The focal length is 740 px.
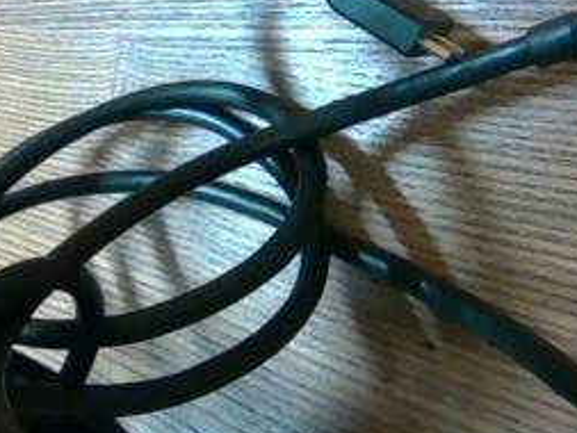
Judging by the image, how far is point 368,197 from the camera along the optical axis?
159mm

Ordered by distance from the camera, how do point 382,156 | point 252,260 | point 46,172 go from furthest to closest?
1. point 46,172
2. point 382,156
3. point 252,260

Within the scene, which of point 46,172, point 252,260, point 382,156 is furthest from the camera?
point 46,172

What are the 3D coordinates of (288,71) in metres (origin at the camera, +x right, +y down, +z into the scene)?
(-0.001, -0.033, 0.172)

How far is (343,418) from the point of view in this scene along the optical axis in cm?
16.0

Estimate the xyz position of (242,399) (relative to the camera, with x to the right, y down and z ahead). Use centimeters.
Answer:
(-1.1, 4.3, 17.4)

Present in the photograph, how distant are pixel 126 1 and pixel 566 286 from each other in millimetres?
132

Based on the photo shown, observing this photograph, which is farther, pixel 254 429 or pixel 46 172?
pixel 46 172

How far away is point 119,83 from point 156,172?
31mm

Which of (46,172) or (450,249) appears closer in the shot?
(450,249)

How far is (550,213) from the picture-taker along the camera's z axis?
0.463 ft

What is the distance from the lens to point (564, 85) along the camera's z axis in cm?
14.1

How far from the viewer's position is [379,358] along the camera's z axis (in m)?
0.156

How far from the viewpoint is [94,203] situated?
0.204m

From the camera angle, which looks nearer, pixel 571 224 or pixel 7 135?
pixel 571 224

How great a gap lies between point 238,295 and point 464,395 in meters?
0.047

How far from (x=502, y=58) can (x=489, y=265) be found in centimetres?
3.7

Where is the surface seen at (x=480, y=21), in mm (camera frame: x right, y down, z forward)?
(35, -36, 150)

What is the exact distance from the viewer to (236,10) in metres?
0.181

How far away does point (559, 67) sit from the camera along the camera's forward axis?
14.2cm

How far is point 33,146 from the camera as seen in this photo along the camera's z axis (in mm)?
185

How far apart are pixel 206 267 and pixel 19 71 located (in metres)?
0.100
